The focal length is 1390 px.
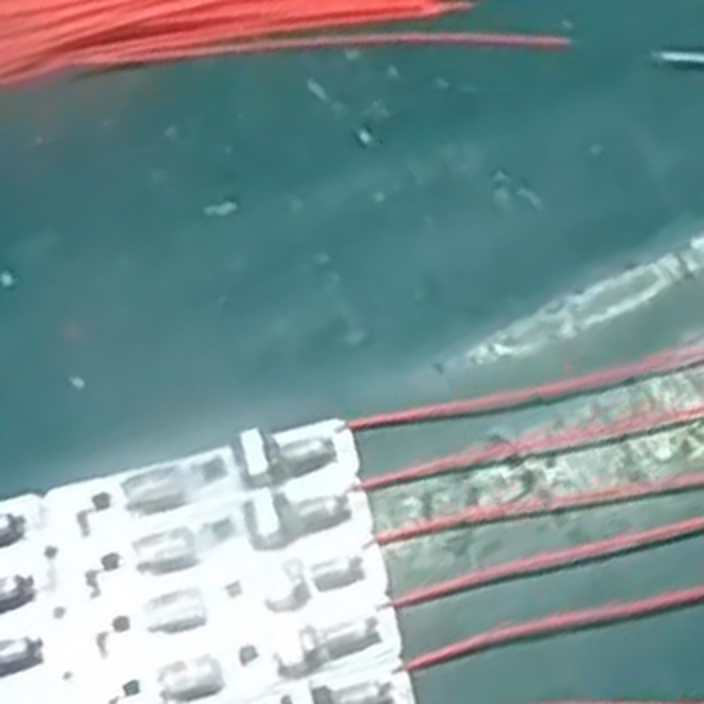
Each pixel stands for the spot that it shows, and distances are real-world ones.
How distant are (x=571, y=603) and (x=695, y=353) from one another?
71mm

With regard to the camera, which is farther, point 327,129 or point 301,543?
point 327,129

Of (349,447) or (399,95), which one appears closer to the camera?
(349,447)

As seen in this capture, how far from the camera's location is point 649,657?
1.051 feet

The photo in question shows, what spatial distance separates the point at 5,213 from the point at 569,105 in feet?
0.499

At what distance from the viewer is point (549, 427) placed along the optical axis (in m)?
0.344

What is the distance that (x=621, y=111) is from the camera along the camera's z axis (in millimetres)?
371

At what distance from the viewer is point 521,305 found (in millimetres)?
356

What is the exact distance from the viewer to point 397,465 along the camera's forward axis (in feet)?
1.124

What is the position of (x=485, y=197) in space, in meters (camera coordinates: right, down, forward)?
(0.035, -0.041, 0.367)

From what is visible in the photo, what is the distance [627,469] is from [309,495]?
0.078 metres

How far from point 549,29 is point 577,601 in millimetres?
158

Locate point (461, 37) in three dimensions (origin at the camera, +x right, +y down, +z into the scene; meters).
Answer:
(0.030, -0.088, 0.383)

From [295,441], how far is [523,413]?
0.186 ft

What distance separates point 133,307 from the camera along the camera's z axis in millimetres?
363

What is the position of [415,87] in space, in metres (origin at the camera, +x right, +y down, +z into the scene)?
(0.017, -0.073, 0.379)

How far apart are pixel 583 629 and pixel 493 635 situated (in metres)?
0.021

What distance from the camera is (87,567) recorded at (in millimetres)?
340

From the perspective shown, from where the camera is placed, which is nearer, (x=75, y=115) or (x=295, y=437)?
(x=295, y=437)

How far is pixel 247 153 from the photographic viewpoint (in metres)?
0.375

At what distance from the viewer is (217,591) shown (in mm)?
335
